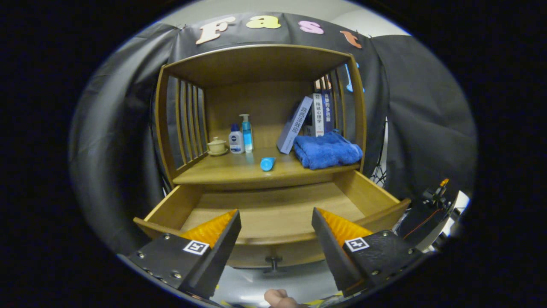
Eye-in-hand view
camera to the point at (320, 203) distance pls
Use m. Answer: 0.381 metres.
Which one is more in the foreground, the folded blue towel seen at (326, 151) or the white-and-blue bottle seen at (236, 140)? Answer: The folded blue towel.
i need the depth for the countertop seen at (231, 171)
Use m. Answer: 0.368 metres.
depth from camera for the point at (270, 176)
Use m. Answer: 0.328 metres.
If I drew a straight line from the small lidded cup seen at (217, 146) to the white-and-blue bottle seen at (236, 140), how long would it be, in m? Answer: 0.084 metres.
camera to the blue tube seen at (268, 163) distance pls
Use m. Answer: 0.349 metres.
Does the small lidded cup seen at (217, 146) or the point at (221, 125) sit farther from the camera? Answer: The point at (221, 125).
